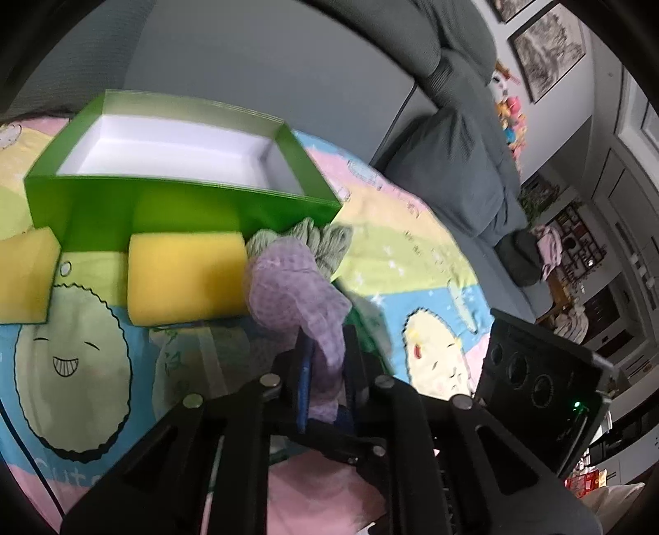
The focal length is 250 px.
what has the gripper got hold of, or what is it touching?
a crumpled purple cloth
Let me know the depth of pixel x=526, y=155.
approximately 131.5 cm
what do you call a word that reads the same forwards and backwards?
it's called a palindrome, like 'level' or 'noon'.
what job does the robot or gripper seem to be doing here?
it looks like it's picking up small items, maybe to tidy them away.
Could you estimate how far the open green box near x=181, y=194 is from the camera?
approximately 13.2 cm
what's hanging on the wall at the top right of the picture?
framed pictures
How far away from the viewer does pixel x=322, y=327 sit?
approximately 10.8 cm
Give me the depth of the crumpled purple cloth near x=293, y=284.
approximately 11.7 cm
